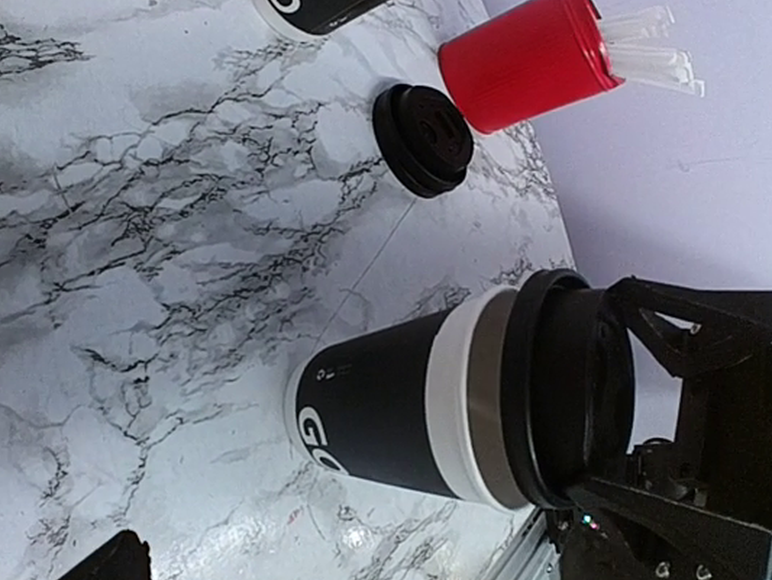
Toward which side edge of the image should the cup be moved to line up with the gripper?
Answer: left
If the gripper moves 0.4 meters forward, will its fingertips undershoot the black plastic lid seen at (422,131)? True or false?
Answer: false
Keeping the gripper still, would the black plastic lid need to go left to be in line with it? True or false?
Answer: true
Advancing 0.8 meters: do the gripper fingertips stop short of the cup? True or false?
Answer: false
